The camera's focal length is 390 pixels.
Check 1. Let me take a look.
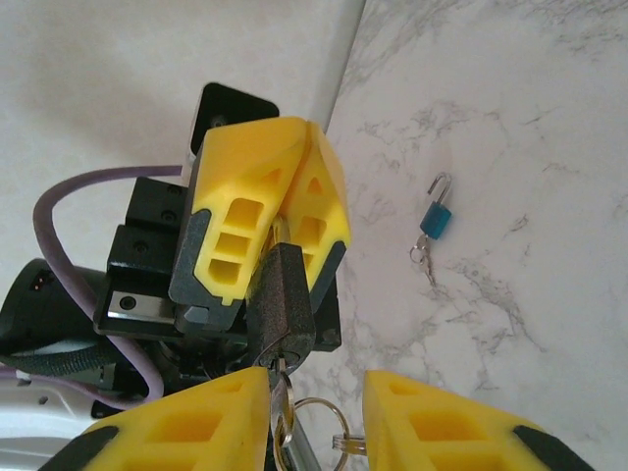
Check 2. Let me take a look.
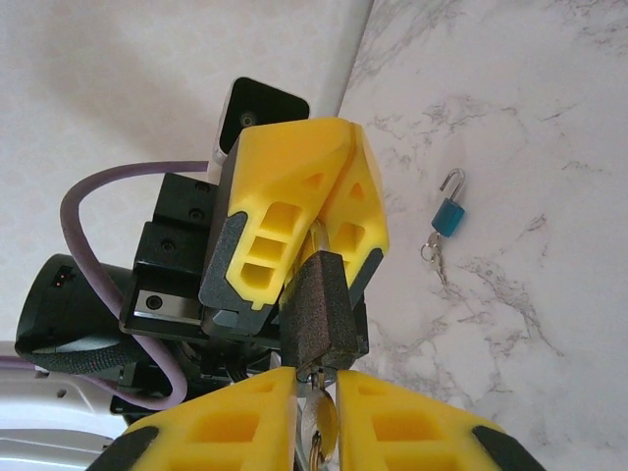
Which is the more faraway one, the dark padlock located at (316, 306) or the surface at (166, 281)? The surface at (166, 281)
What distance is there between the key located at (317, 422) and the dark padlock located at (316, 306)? 3 centimetres
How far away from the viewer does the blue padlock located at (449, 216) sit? 30 centimetres
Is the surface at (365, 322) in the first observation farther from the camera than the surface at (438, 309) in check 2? Yep
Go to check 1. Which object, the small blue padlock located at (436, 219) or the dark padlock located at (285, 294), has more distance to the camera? The small blue padlock
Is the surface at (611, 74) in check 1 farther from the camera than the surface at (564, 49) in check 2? Nope
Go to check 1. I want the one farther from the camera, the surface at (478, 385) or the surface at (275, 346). The surface at (478, 385)
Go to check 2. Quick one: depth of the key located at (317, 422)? 9 centimetres
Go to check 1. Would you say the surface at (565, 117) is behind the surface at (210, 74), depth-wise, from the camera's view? Nope
